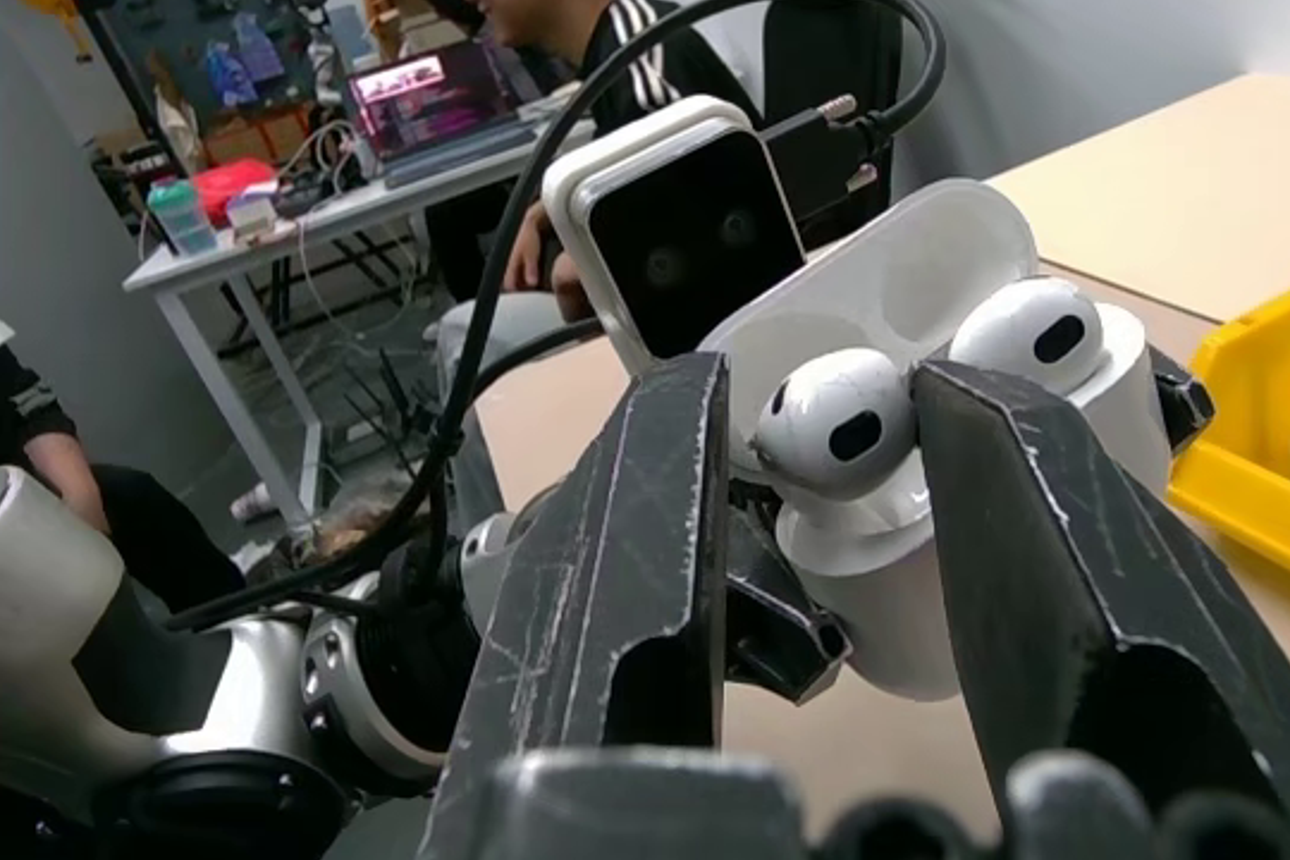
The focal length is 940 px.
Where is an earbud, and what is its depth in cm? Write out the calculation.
Pixel: (1035, 328)
Edges: (974, 309), (1102, 350)
Apparent size = √((1102 − 974)² + (350 − 309)²) = 134 px
Physical size ≈ 1.8 cm
Depth = focal length × physical size ÷ apparent size = 940 × 1.8 ÷ 134 = 12.6 cm
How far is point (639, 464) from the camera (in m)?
0.07
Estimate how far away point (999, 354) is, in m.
0.13
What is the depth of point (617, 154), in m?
0.20
